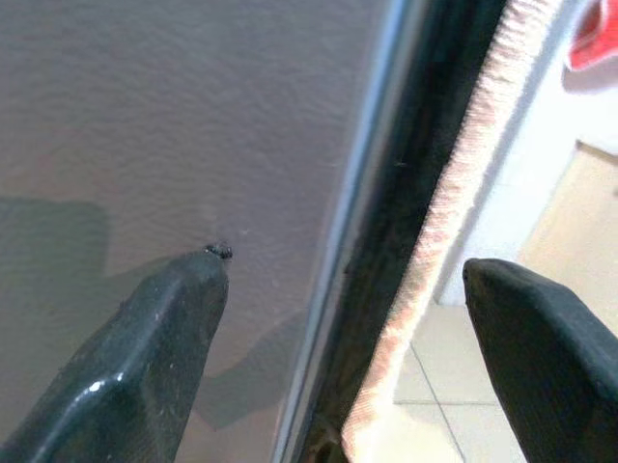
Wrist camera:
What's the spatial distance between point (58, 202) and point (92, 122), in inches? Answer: 1.0 in.
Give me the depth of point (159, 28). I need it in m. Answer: 0.073 m.
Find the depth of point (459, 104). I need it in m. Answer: 0.082 m.
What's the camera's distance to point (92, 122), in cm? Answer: 8.2 cm.
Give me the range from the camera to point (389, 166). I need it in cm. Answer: 9.2 cm.
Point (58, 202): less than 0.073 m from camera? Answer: No.
